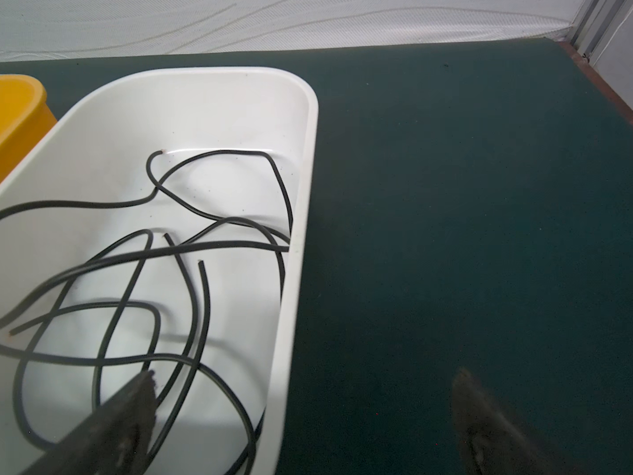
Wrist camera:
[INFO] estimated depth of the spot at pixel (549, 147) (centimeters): 24.0
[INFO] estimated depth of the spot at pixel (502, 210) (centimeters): 20.9
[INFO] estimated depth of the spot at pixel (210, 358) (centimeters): 16.0
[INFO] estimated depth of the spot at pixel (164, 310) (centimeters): 17.5
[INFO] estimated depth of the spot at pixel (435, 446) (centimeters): 14.2
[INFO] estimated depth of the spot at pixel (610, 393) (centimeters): 15.1
